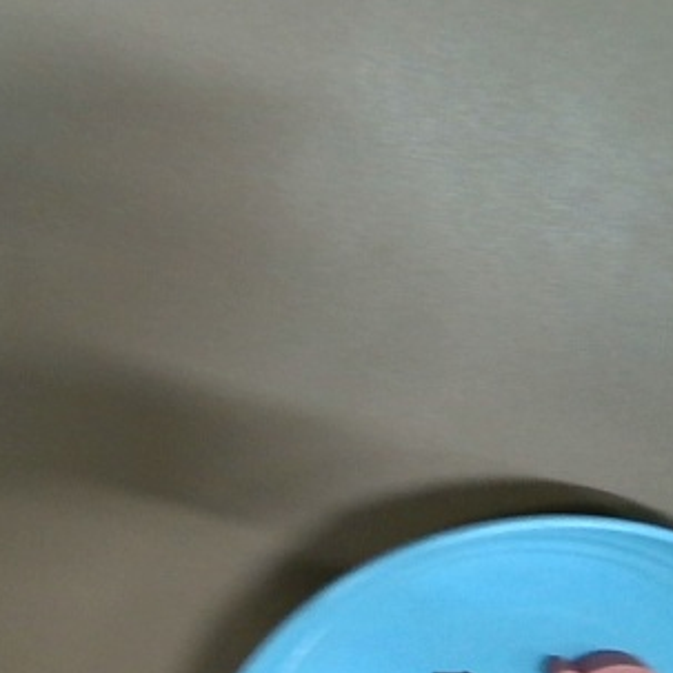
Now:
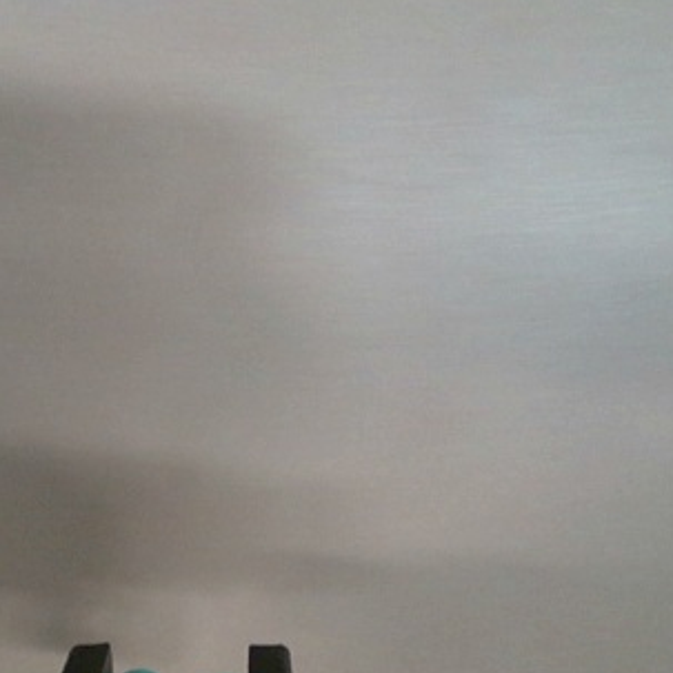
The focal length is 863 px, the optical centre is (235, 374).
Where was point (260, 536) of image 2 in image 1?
out of view
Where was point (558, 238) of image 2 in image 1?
[167, 4]
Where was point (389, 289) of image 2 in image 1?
[2, 38]
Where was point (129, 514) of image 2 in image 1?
out of view
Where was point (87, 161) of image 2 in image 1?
out of view
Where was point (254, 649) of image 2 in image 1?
on the gripper
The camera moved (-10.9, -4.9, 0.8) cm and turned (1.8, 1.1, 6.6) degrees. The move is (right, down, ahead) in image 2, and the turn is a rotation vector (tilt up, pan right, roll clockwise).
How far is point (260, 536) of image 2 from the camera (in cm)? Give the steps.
Same point in image 1: out of view, so can't triangulate
Depth by eye ≈ 22.1 cm
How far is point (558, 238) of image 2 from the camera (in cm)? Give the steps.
Same point in image 1: (167, 4)
Lens distortion: small
Corrected for the turn = (167, 4) rotated by (-1.8, -1.1, -6.6) degrees = (111, 46)
Parallax in x = 111 − 558 = -447 px
Pixels from centre = 111 − 235 = -124 px
Depth = (focal length × move right − pixels from centre × move ahead) ÷ parallax = (863 × (-10.9) − (-124) × 0.8) ÷ (-447) = (-9406.7 − (-99.2)) ÷ (-447) = -9307.5 ÷ (-447) = 20.8 cm
